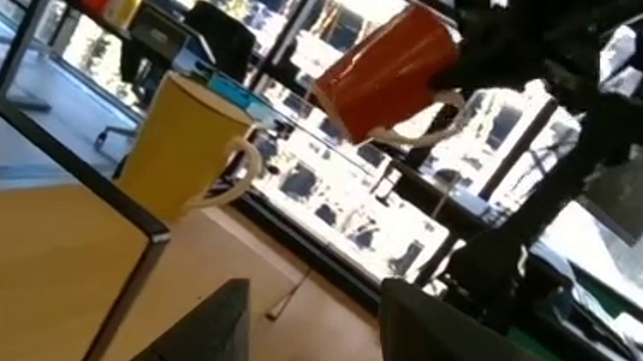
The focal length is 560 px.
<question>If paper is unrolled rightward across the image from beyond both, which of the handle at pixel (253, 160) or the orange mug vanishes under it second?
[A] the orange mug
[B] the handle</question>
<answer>A</answer>
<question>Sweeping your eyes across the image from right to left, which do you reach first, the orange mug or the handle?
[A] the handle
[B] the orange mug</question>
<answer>B</answer>
